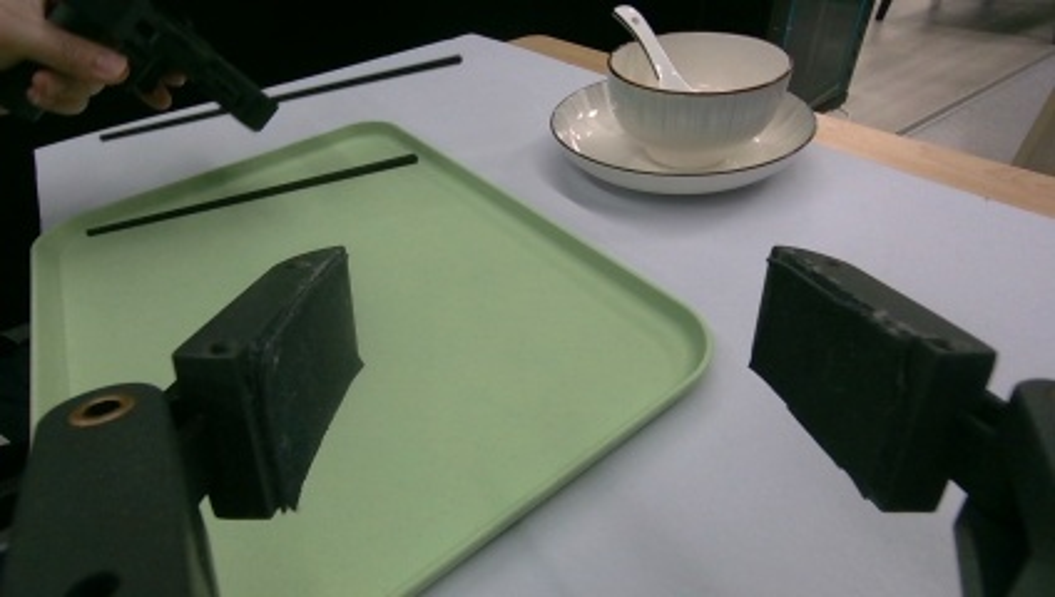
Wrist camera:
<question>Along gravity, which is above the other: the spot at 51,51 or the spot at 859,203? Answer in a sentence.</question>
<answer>It's the spot at 51,51.</answer>
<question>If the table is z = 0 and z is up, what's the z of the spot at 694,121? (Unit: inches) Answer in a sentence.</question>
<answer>It's 2.2 inches up.</answer>
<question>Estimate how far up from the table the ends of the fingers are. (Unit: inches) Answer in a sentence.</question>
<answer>The drop is 4.3 inches.</answer>
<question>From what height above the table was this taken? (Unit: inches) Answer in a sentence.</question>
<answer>It's 7.3 inches up.</answer>
